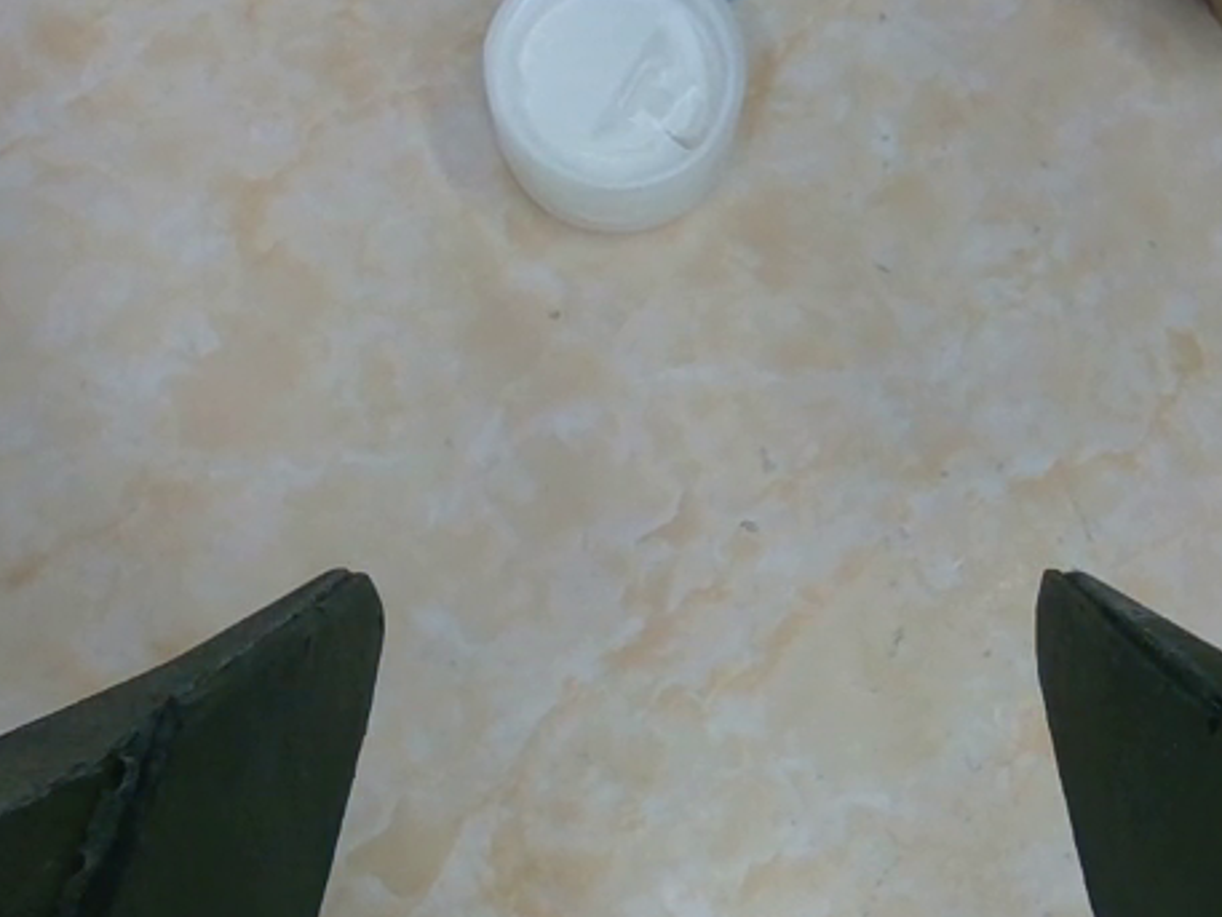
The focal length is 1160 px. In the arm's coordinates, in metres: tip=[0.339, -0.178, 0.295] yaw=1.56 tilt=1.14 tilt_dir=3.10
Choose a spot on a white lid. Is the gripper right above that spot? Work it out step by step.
White lid: pixel (616, 54)
Where the gripper would land: (657, 711)
Error right in the image ≈ -0.019 m
Error up in the image ≈ 0.229 m
Image right, in the arm's axes = (cos(yaw), sin(yaw)) = (cos(1.56), sin(1.56)) = (0.011, 1.000)
Image up, in the arm's axes = (-sin(yaw), cos(yaw)) = (-1.000, 0.011)
Move = error right · image right + error up · image up = -0.019 · (0.011, 1.000) + 0.229 · (-1.000, 0.011) = (-0.229, -0.016) m
Goal = tip + move = (0.339, -0.178) + (-0.229, -0.016) = (0.110, -0.194) m
Length of the move = √((-0.229)² + (-0.016)²) = 0.230 m
Lined up (within 0.02 m)? 0.230 ≥ 0.02, so no
